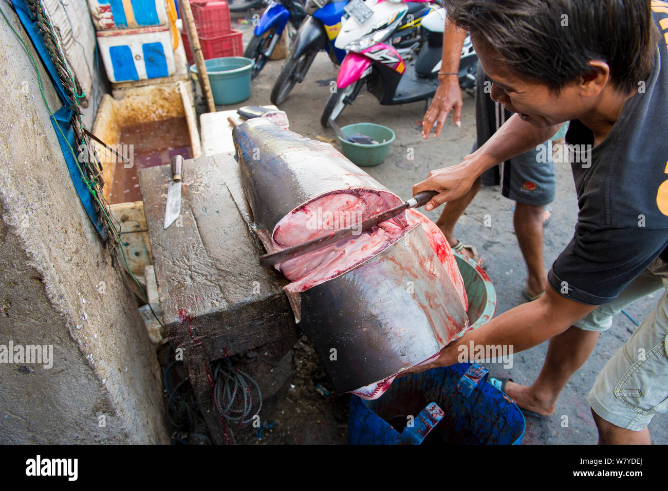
**Quick one: depth of the red plastic crate seen at (216,46)?**
The camera is 3.747 m from the red plastic crate seen at (216,46).

**Which object has the greater depth, the shark carcass seen at (359,272) or the white styrofoam cooler seen at (137,53)?**
The more distant is the white styrofoam cooler.

**Find the depth of the large knife in flesh seen at (344,232).**
Estimated at 1.051 m.

